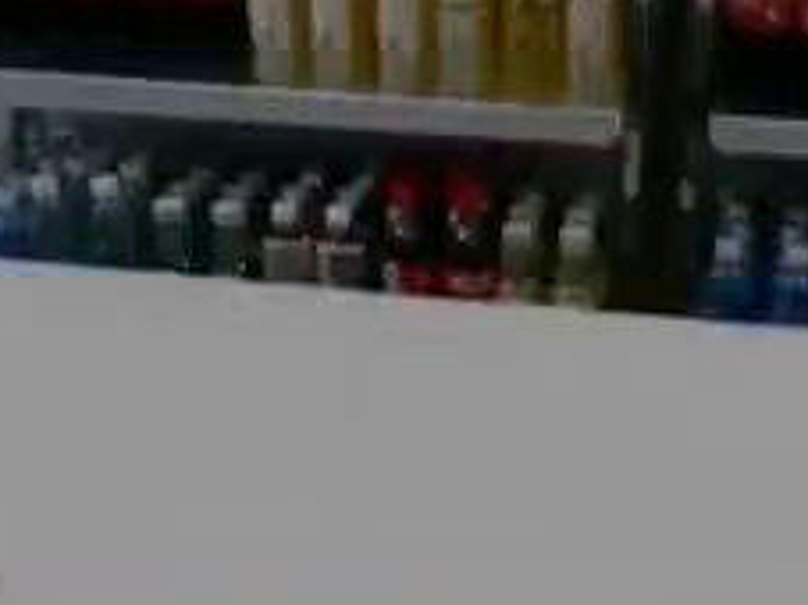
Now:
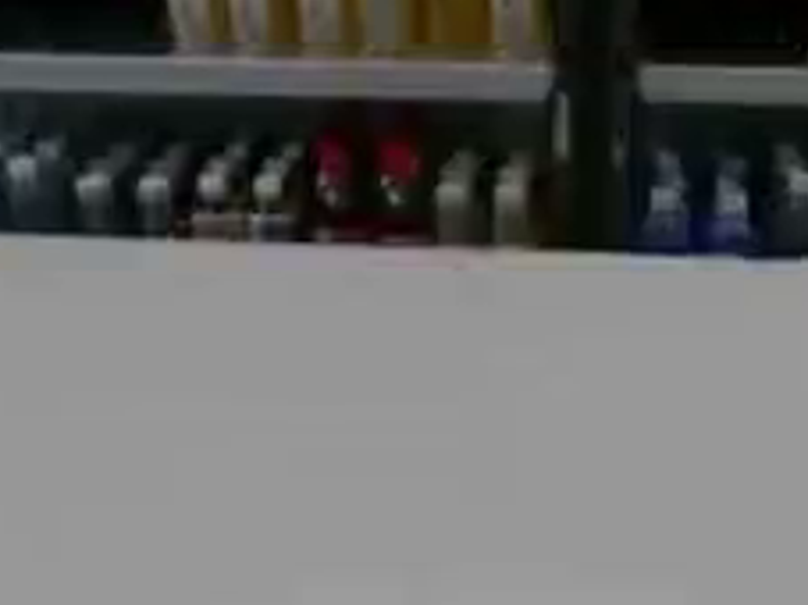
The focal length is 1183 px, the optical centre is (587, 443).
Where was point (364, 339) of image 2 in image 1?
[418, 395]
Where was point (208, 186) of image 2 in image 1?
[280, 214]
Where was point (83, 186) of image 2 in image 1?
[161, 207]
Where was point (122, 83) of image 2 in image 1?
[205, 110]
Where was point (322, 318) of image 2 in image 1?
[378, 371]
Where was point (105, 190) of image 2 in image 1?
[181, 212]
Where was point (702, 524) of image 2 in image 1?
out of view
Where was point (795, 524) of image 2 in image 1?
out of view
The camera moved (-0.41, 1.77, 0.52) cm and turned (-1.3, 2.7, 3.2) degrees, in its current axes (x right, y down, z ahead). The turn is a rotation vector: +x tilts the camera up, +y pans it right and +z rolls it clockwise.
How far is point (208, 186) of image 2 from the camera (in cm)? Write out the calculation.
Same point in image 1: (280, 214)
Lens distortion: small
With the camera's turn undone = (280, 214) rotated by (1.3, -2.7, -3.2) degrees = (205, 202)
Parallax in y = 202 - 186 = 16 px
Pixels from centre = 202 - 443 = -241 px
Depth = (focal length × move down - pixels from centre × move ahead) / parallax = (1183 × 1.77 - (-241) × 0.52) / 16 = (2093.91 - (-125.32)) / 16 = 2219.23 / 16 = 138.7 cm
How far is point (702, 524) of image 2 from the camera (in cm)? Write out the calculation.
Same point in image 1: out of view, so can't triangulate
Depth by eye ≈ 42.1 cm
